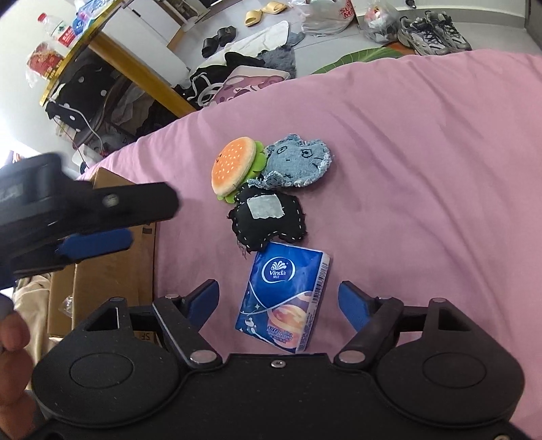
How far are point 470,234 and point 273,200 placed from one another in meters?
0.13

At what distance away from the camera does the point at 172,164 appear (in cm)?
28.2

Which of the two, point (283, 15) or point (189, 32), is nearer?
point (283, 15)

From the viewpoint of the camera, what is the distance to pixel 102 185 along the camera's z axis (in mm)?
217

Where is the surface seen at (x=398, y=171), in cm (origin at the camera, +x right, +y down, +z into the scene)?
(8.0, -3.4, 15.2)

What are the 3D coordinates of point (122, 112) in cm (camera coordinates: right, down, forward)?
(-85.9, -61.0, 108.9)

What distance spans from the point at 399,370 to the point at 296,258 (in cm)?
11.0

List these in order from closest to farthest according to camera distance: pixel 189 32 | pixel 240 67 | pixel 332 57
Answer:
pixel 332 57 → pixel 240 67 → pixel 189 32

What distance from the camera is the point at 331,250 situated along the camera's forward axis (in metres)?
0.16

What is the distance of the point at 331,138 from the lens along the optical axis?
186 millimetres

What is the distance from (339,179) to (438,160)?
0.07 m

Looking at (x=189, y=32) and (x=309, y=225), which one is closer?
(x=309, y=225)

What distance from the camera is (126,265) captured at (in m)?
0.21

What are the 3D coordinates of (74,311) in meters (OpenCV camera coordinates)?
(-0.172, 0.074, 0.150)

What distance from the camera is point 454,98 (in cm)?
14.4

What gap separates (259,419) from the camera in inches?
1.47

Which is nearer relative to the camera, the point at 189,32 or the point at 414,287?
the point at 414,287

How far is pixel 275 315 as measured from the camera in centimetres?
14.9

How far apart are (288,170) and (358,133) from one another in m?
0.06

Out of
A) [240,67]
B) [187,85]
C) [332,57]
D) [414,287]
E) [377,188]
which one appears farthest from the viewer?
[187,85]

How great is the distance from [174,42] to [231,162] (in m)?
2.38

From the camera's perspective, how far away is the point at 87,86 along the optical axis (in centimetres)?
77.4

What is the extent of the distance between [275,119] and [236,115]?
5.4 centimetres
